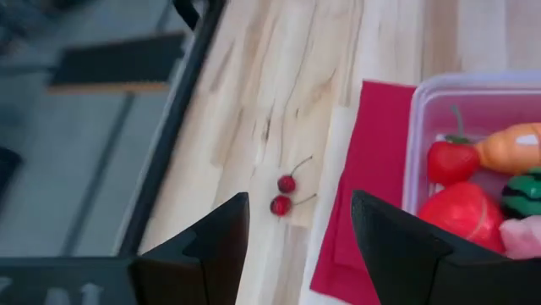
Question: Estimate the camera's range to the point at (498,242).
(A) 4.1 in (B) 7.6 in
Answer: B

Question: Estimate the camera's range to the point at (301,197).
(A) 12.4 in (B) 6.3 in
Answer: A

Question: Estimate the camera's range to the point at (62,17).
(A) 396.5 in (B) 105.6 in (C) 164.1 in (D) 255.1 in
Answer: B

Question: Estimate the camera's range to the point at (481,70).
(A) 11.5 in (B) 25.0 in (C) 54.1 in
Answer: A

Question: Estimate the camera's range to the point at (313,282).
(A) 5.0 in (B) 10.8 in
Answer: B

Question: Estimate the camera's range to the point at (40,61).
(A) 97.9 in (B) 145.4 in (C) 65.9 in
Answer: A

